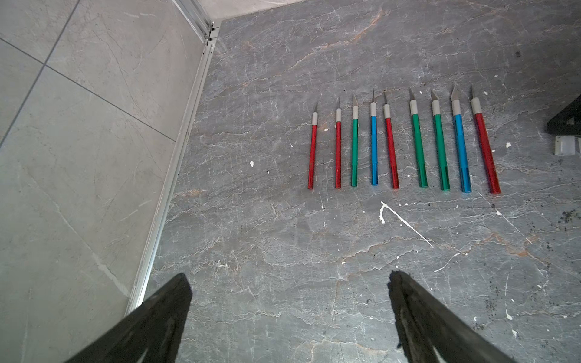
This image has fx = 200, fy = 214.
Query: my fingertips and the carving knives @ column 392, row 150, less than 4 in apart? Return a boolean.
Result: False
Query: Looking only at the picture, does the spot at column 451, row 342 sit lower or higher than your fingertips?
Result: Lower
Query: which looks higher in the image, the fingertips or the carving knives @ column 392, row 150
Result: The carving knives @ column 392, row 150
